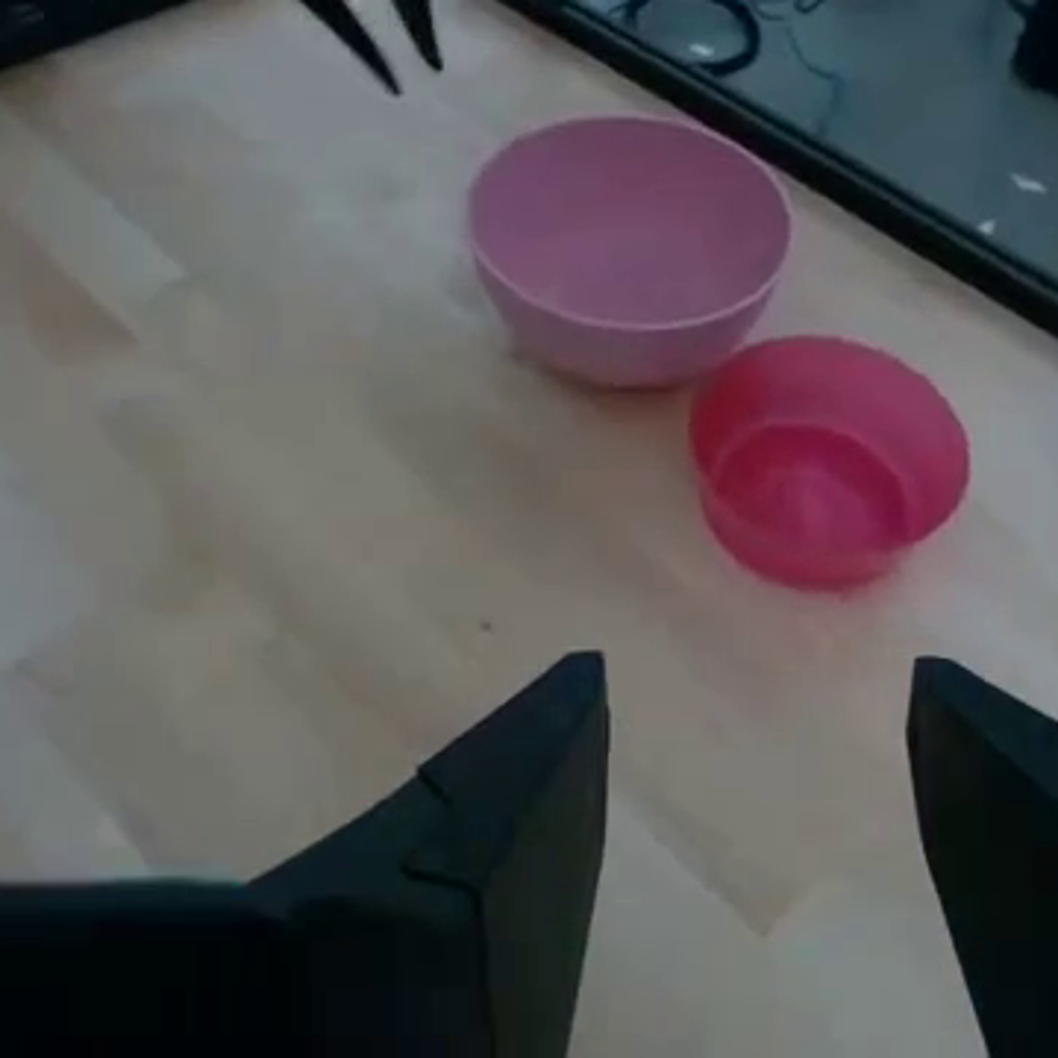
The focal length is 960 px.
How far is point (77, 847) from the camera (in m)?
0.335
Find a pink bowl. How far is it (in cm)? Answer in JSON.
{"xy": [633, 221], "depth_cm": 49.1}
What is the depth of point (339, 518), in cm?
41.8
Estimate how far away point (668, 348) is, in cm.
40.2
